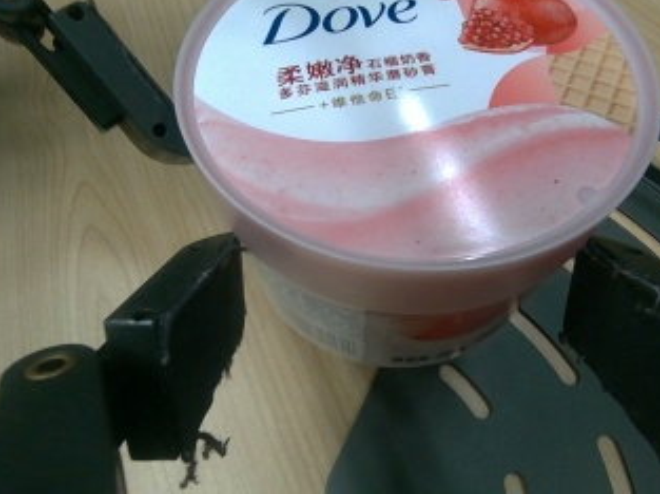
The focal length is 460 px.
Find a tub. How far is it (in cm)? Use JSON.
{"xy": [420, 136], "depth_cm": 7.2}
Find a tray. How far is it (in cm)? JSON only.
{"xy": [547, 431], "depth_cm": 17.7}
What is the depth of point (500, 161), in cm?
7.0
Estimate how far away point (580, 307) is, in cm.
8.8
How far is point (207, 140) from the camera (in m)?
0.07
